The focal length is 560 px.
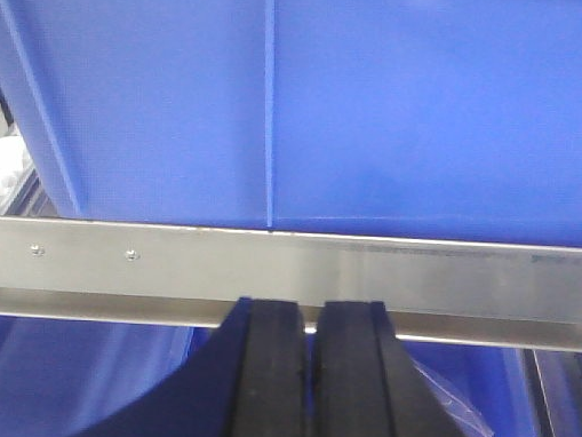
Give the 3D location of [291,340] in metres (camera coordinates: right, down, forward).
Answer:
(0.000, 0.022, 0.101)

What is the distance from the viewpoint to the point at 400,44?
0.738 feet

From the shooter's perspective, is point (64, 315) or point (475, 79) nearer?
point (475, 79)

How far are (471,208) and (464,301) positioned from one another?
66mm

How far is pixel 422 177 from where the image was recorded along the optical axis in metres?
0.277

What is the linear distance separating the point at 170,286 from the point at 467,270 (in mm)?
172

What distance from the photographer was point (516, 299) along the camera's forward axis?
0.325 m

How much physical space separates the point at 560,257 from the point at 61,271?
28.4 centimetres

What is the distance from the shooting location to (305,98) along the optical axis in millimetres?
245

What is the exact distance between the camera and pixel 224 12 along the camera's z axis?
0.215 m

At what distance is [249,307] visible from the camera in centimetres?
11.2

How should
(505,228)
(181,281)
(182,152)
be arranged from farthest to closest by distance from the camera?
(181,281)
(505,228)
(182,152)

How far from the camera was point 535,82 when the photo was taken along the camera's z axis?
23.7 cm

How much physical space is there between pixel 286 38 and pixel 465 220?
0.460 feet

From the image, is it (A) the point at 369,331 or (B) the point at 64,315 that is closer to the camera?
(A) the point at 369,331

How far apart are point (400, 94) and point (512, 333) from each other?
0.627 feet

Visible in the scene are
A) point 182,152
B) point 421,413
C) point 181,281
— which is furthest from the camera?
point 181,281

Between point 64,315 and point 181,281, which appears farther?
point 64,315

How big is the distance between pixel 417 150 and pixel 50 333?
2.589ft

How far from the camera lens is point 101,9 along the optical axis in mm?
219

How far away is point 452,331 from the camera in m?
0.358

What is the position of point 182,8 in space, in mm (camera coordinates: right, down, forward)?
(-41, -80, 215)

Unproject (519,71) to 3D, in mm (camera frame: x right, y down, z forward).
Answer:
(94, -61, 233)
